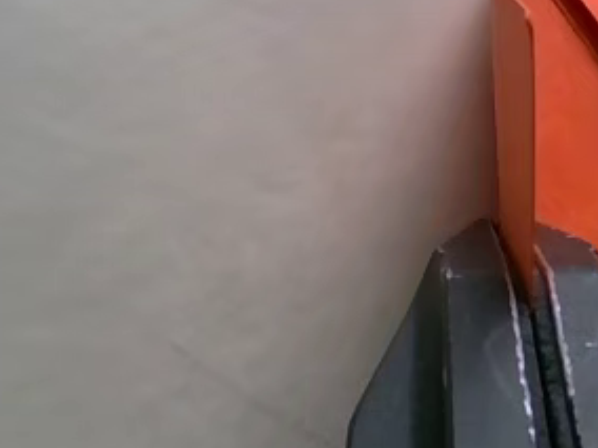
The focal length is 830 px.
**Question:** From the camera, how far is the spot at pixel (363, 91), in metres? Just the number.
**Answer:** 0.108

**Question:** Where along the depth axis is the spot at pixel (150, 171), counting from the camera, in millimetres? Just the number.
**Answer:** 94

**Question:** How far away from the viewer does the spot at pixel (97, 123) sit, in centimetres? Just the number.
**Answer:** 9.3

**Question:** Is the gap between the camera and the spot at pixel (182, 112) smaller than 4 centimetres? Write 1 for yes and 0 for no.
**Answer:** 0

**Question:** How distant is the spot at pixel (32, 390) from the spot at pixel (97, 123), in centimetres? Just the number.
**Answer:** 2.9

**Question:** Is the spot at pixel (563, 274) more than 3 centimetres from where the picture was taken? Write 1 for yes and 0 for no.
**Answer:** 1

